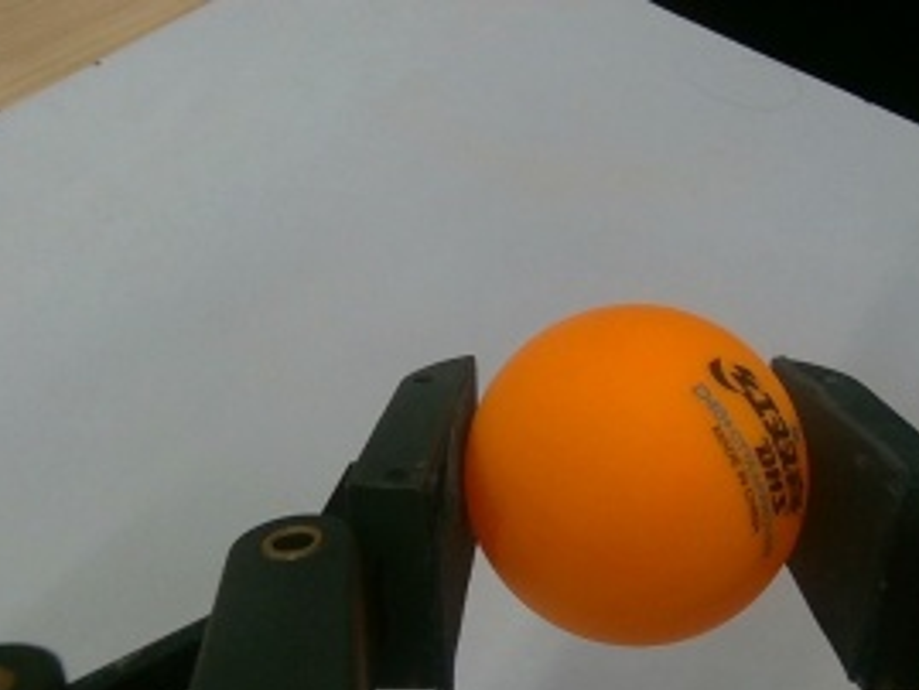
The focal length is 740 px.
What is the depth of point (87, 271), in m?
0.223
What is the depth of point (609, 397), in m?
0.083
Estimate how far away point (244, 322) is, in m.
0.221
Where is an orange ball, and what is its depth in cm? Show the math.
Position in the image: (633, 445)
Opposite edges: (515, 355), (757, 596)
Apparent span = √((757 - 515)² + (596 - 355)²) = 342 px
Real span ≈ 4.0 cm
Distance from the camera = focal length · real span / apparent span = 740 · 4.0 / 342 = 8.7 cm
